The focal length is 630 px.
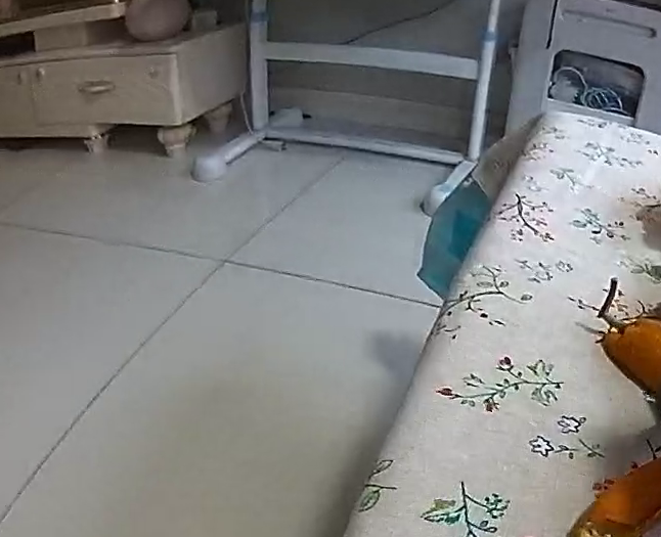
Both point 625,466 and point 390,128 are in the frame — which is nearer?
point 625,466

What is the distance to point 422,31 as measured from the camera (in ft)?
4.951

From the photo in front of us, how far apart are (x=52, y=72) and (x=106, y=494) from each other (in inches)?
53.21

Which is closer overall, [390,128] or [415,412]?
[415,412]

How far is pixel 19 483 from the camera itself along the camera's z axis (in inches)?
30.02

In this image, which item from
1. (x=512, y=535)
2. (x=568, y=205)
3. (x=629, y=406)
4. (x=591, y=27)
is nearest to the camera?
(x=512, y=535)

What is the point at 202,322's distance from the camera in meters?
1.028

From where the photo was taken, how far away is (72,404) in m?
0.884

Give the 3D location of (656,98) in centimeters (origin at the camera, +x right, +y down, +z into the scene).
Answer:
(64.8, -39.2, 117.8)

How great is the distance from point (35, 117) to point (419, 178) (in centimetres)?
119.2

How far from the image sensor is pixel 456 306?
11.67 inches

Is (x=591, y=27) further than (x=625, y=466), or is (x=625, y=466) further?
(x=591, y=27)

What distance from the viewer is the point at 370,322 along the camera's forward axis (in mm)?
1005

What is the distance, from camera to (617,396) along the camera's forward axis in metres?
0.240

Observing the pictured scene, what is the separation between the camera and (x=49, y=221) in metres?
1.399

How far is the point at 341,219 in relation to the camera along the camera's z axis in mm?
1293

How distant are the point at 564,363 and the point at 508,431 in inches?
2.06

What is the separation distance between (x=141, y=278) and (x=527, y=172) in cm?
88.0

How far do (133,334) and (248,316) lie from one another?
19.6 centimetres

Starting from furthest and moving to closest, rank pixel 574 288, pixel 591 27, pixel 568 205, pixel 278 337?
pixel 591 27 > pixel 278 337 > pixel 568 205 > pixel 574 288

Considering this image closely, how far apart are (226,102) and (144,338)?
2.942ft

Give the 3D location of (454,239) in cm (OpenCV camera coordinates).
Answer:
(13.5, -3.2, 69.0)

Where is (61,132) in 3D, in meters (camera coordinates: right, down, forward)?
(-0.808, -0.431, 1.728)
